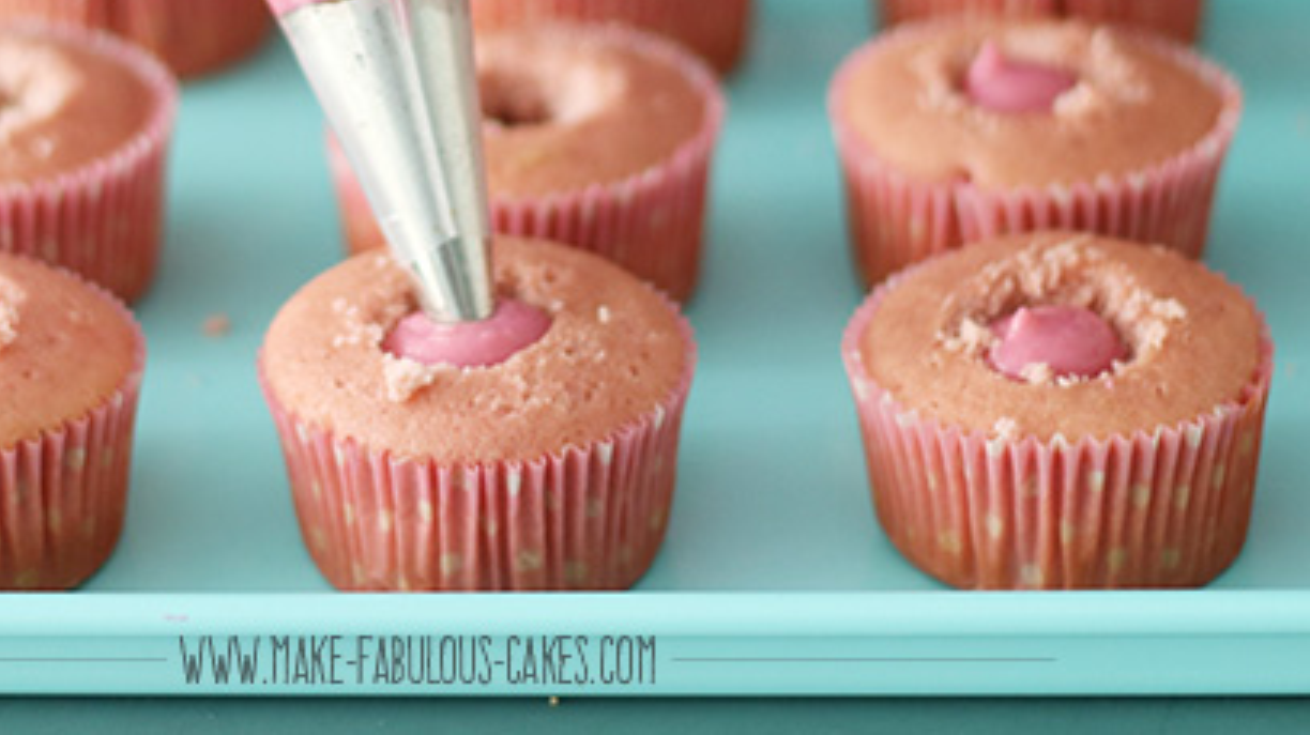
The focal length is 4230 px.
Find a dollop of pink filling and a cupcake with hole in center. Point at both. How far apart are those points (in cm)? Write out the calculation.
Dollop of pink filling: pixel (470, 338), depth ~ 69.3 cm
Cupcake with hole in center: pixel (480, 425), depth ~ 67.7 cm
Offset across the image ~ 1.2 cm
Depth offset = 69.3 - 67.7 = 1.6 cm
Distance = sqrt(offset across the image**2 + depth offset**2) = sqrt(1.2**2 + 1.6**2) = 2.0 cm
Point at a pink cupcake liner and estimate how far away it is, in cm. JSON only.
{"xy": [486, 508], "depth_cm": 67.6}
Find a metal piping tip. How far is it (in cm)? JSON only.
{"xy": [409, 126], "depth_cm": 65.2}
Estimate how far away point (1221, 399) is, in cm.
68.5
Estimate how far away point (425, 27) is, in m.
0.643
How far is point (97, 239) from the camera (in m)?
0.778
